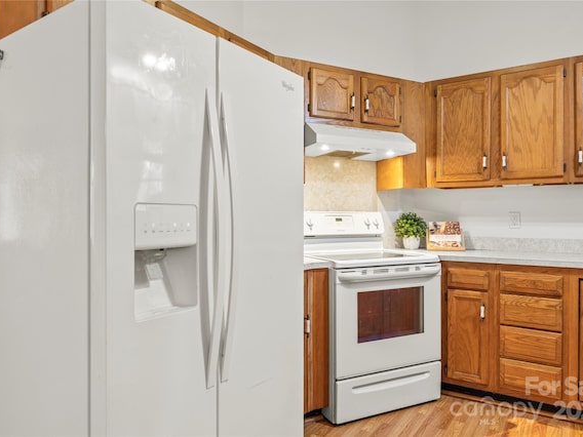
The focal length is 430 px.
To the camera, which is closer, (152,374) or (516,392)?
(152,374)

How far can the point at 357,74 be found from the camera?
2.82 m

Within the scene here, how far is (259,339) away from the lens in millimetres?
1490

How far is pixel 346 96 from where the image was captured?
109 inches

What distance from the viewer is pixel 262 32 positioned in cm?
288

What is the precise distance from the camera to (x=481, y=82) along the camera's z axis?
2844 mm

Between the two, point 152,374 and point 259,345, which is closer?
point 152,374

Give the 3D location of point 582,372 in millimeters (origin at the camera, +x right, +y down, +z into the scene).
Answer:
(1607, 853, 2323)

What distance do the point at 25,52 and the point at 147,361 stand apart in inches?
37.2

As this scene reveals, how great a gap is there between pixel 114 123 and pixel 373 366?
197 cm

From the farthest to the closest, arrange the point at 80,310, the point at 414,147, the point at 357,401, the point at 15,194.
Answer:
the point at 414,147
the point at 357,401
the point at 15,194
the point at 80,310

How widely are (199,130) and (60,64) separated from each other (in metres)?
0.39

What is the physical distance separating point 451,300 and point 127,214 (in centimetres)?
222

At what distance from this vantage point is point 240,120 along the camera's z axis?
1.41 meters

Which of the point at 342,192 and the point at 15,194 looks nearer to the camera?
the point at 15,194

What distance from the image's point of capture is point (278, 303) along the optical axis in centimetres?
157

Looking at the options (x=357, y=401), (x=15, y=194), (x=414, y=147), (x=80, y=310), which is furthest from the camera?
(x=414, y=147)

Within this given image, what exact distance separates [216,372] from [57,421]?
1.41 feet

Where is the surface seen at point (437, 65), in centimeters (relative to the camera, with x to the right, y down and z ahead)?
(115, -120, 333)

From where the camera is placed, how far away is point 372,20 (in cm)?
325

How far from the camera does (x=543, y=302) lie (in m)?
2.41

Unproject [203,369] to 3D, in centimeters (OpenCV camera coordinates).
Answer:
(-26, 45, 128)

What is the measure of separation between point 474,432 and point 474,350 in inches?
20.4
